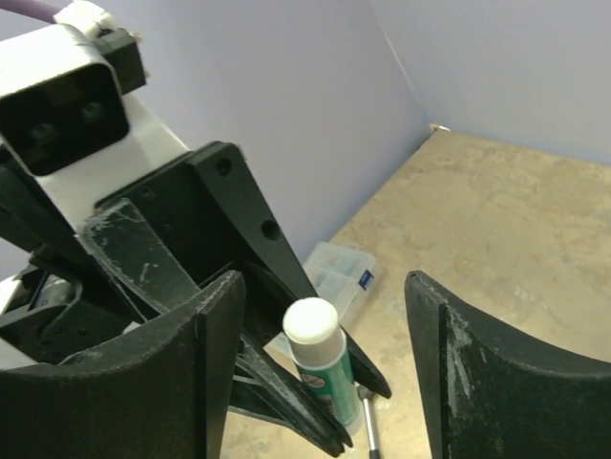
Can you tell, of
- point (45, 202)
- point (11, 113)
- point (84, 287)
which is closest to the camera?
point (11, 113)

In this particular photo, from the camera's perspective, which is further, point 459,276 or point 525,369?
point 459,276

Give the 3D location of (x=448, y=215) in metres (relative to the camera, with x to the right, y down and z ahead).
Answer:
(0.237, -0.023, 0.674)

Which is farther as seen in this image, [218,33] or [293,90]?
[293,90]

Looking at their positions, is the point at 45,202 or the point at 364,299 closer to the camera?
the point at 45,202

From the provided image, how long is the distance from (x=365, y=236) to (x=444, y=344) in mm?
648

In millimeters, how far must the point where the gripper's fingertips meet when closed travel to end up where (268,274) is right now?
37

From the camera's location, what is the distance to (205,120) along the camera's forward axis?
2.221 feet

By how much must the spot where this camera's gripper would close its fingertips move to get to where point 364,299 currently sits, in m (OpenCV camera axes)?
(0.088, 0.084, 0.511)

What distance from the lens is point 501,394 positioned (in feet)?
0.269

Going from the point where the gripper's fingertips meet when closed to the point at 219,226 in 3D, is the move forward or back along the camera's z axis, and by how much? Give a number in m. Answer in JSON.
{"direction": "forward", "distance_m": 0.041}

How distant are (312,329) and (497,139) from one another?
701 millimetres

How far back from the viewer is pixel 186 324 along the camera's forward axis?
0.109 m

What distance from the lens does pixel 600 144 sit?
1.797 feet

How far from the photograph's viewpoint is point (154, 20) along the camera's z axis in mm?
599

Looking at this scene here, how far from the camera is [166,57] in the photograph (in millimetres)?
622

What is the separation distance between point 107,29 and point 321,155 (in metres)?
0.640

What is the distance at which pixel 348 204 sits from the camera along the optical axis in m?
0.861

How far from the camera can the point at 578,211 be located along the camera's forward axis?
0.536 meters

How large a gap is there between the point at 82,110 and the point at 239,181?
6.3 cm

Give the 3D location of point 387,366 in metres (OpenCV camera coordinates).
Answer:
(0.113, 0.189, 0.564)

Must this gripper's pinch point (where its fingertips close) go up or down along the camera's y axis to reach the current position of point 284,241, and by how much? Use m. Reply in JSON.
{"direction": "up", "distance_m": 0.023}

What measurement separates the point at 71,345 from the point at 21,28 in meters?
0.472

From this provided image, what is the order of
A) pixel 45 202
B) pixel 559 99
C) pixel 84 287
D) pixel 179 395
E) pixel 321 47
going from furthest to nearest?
pixel 321 47, pixel 559 99, pixel 84 287, pixel 45 202, pixel 179 395

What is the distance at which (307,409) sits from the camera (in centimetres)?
14.4

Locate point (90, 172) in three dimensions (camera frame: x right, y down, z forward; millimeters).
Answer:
(-88, -23, 175)

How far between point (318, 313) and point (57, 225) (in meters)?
0.169
